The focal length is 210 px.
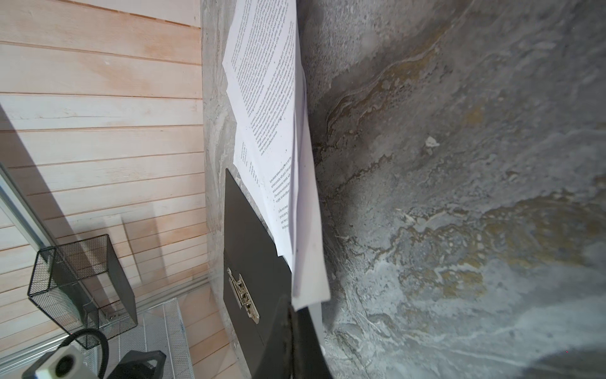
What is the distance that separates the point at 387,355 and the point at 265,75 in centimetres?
27.4

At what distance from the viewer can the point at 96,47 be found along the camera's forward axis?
0.384m

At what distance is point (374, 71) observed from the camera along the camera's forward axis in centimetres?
13.5

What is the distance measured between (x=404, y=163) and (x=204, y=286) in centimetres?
105.1

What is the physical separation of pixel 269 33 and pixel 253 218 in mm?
242

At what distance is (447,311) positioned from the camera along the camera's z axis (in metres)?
0.125

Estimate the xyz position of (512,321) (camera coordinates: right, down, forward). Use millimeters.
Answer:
(107, 61, 101)

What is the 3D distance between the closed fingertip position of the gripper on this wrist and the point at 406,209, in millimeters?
93

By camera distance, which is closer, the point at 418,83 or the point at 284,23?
the point at 418,83

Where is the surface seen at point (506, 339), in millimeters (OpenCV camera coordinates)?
(107, 71, 105)

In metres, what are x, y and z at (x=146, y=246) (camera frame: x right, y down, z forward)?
(-0.479, 0.194, 0.718)

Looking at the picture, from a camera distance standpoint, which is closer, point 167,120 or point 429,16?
point 429,16

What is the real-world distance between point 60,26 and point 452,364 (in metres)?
0.630

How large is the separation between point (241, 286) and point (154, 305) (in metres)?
0.543

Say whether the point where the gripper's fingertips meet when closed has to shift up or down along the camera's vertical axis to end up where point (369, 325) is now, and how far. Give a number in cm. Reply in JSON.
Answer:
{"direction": "down", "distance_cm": 6.0}

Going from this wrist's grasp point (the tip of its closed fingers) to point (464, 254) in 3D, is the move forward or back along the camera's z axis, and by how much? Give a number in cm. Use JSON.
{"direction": "forward", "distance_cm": 1.9}

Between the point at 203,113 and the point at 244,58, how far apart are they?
26.9 centimetres

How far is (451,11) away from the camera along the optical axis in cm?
10.0

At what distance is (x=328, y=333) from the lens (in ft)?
0.763

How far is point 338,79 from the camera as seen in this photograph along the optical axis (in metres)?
0.159

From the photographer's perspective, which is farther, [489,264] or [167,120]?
[167,120]

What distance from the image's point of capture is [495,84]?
92mm

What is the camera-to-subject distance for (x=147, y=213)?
642mm

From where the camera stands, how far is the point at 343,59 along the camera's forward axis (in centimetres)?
15.3

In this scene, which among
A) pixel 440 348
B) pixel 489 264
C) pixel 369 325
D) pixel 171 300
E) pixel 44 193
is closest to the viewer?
pixel 489 264

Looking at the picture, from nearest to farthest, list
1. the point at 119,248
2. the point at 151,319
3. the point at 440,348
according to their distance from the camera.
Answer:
the point at 440,348 < the point at 119,248 < the point at 151,319

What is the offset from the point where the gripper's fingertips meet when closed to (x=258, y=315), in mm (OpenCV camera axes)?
(-60, 192, 328)
